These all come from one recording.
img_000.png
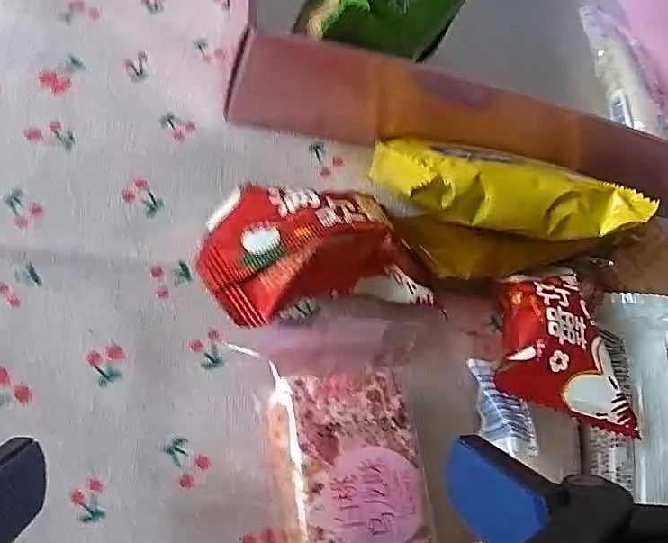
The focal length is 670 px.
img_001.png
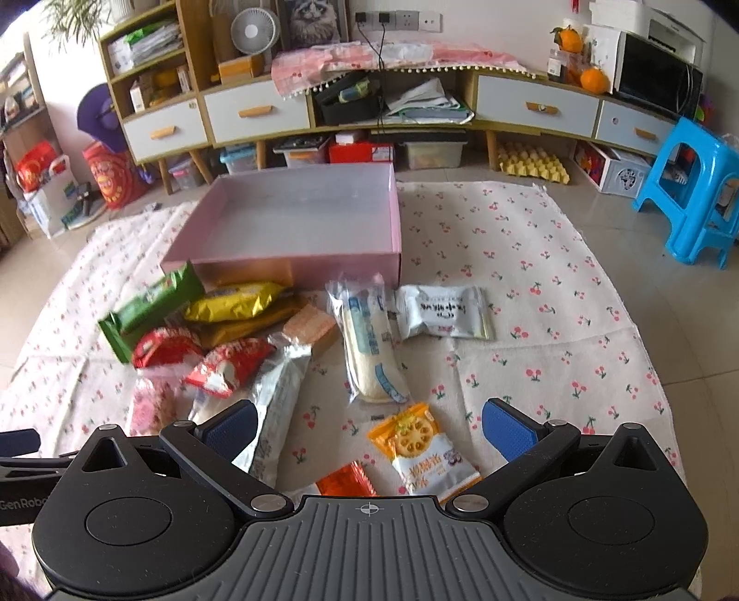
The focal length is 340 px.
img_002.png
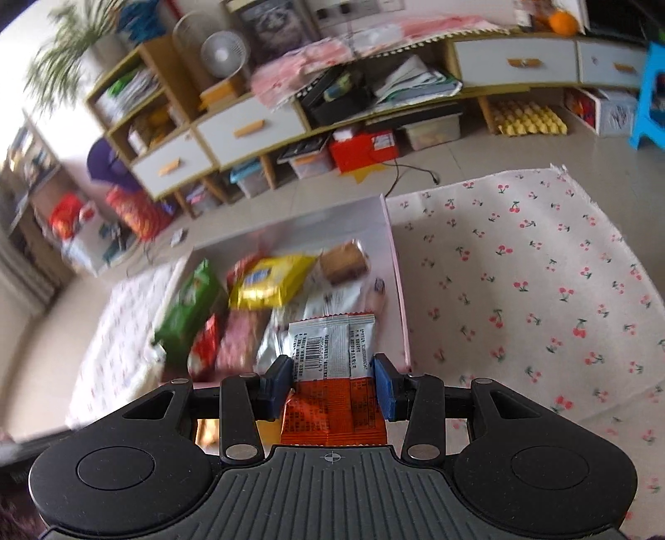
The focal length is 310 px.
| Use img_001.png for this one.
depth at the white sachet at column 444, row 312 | 29.6 centimeters |
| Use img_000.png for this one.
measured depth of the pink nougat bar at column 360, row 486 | 16.1 centimeters |
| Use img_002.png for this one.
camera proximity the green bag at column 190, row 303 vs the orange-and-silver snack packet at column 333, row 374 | The orange-and-silver snack packet |
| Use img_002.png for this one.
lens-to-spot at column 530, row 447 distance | 5.1 centimeters |
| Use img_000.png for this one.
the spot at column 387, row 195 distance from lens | 20.3 centimeters |
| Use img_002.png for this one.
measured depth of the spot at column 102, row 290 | 136.6 centimeters |
